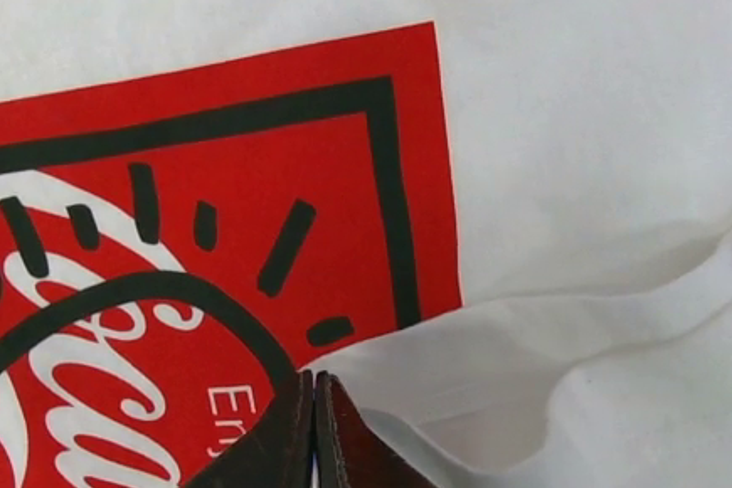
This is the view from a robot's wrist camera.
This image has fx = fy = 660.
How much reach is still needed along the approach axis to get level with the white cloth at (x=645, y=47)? Approximately 41 mm
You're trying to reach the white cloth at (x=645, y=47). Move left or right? Right
